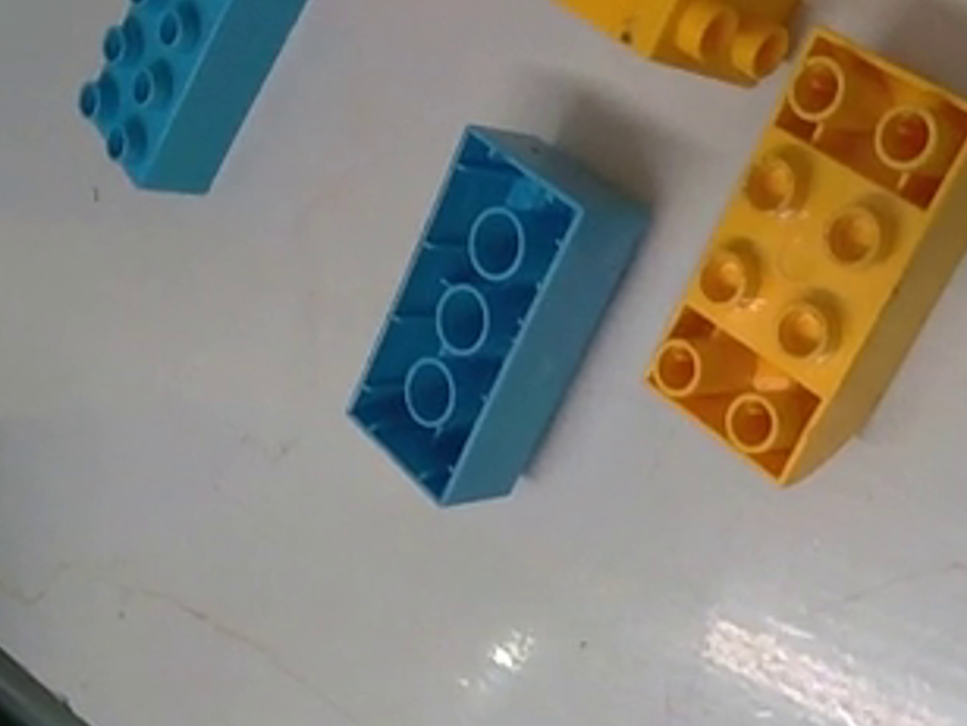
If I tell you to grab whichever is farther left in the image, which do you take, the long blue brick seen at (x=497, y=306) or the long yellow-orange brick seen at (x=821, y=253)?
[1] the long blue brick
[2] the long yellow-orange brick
1
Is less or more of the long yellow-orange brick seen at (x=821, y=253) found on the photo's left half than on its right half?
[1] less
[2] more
1
